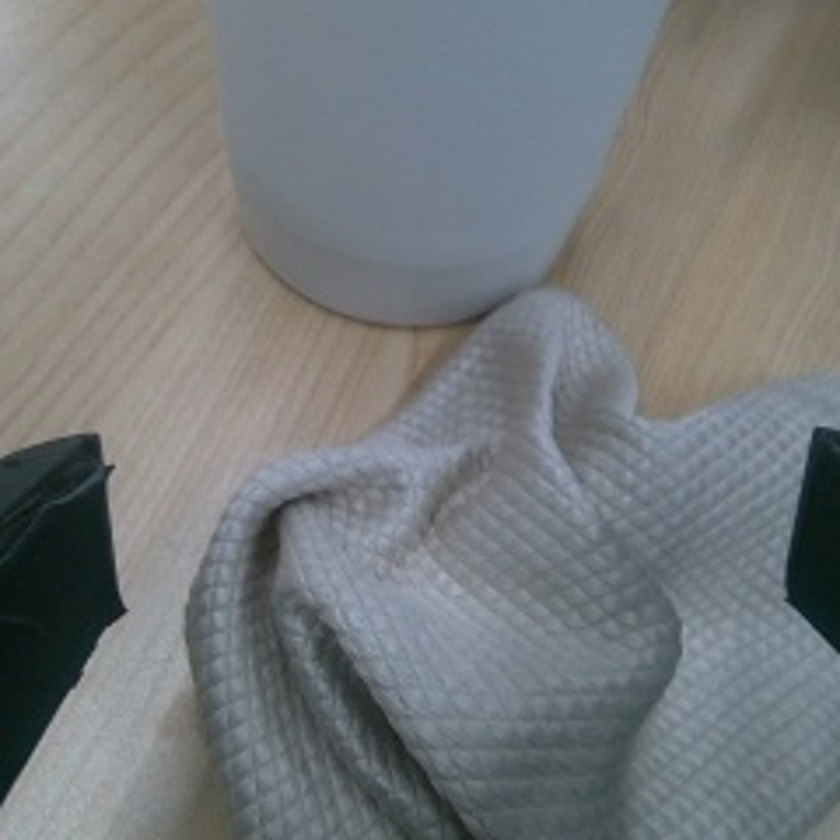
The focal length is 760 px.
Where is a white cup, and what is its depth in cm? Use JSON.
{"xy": [425, 113], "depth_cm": 12.2}
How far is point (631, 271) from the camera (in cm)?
18.4
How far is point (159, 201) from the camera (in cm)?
18.4
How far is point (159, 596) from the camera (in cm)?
14.3
